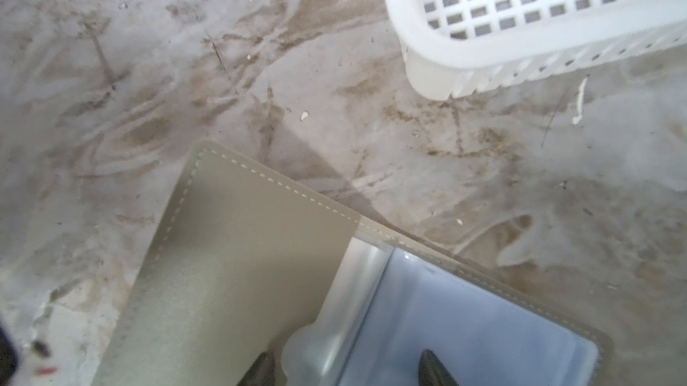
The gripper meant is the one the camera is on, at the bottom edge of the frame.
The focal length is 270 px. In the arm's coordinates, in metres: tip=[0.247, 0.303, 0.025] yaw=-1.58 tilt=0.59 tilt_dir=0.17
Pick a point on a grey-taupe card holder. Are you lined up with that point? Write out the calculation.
Grey-taupe card holder: at (269, 268)
Going straight down, the gripper lands at: (351, 359)
Gap right in the picture ≈ -0.033 m
Gap up in the picture ≈ 0.032 m
Picture right, in the arm's axes = (cos(yaw), sin(yaw)) = (cos(-1.58), sin(-1.58)) = (-0.009, -1.000)
Picture up, in the arm's axes = (-sin(yaw), cos(yaw)) = (1.000, -0.009)
Move = gap right * picture right + gap up * picture up = -0.033 * (-0.009, -1.000) + 0.032 * (1.000, -0.009) = (0.032, 0.033) m
Goal = tip + move = (0.247, 0.303) + (0.032, 0.033) = (0.279, 0.336) m
Length of the move = sqrt(0.032^2 + 0.033^2) = 0.046 m
Lined up (within 0.02 m)? 0.046 >= 0.02, so no
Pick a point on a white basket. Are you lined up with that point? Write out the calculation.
White basket: at (644, 14)
Going straight down, the gripper lands at: (351, 359)
Gap right in the picture ≈ 0.076 m
Gap up in the picture ≈ 0.093 m
Picture right, in the arm's axes = (cos(yaw), sin(yaw)) = (cos(-1.58), sin(-1.58)) = (-0.009, -1.000)
Picture up, in the arm's axes = (-sin(yaw), cos(yaw)) = (1.000, -0.009)
Move = gap right * picture right + gap up * picture up = 0.076 * (-0.009, -1.000) + 0.093 * (1.000, -0.009) = (0.092, -0.077) m
Goal = tip + move = (0.247, 0.303) + (0.092, -0.077) = (0.339, 0.226) m
Length of the move = sqrt(0.092^2 + (-0.077)^2) = 0.120 m
Lined up (within 0.02 m)? 0.120 >= 0.02, so no
